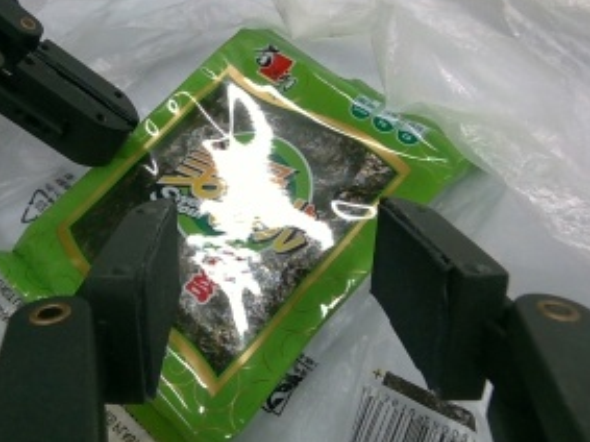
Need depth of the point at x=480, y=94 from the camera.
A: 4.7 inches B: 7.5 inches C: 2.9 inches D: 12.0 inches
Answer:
B: 7.5 inches
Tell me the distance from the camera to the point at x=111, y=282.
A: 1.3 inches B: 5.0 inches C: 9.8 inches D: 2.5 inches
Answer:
D: 2.5 inches
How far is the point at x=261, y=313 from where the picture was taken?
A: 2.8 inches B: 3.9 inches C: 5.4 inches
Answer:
C: 5.4 inches
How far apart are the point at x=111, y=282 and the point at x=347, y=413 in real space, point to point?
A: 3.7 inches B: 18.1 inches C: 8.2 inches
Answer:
A: 3.7 inches
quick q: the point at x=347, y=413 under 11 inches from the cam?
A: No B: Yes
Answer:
B: Yes
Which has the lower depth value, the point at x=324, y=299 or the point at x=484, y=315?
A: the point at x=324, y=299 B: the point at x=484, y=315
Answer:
B: the point at x=484, y=315
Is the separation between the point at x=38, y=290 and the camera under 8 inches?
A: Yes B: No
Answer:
A: Yes
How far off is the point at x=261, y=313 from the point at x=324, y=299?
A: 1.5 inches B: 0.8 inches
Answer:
B: 0.8 inches
